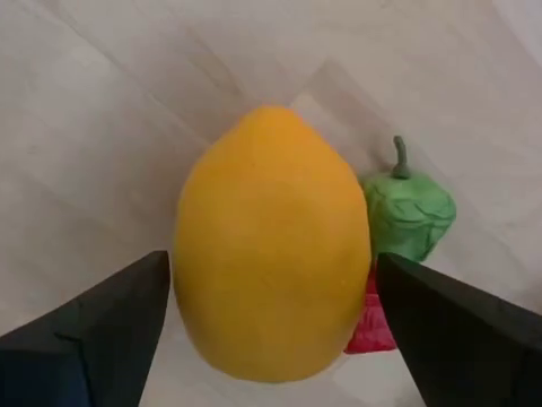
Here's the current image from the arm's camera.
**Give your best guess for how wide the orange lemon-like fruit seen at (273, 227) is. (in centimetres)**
Roughly 5.1 cm.

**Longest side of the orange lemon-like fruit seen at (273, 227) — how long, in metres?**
close to 0.073 m

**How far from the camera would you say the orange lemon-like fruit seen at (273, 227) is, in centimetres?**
Roughly 8.5 cm from the viewpoint.

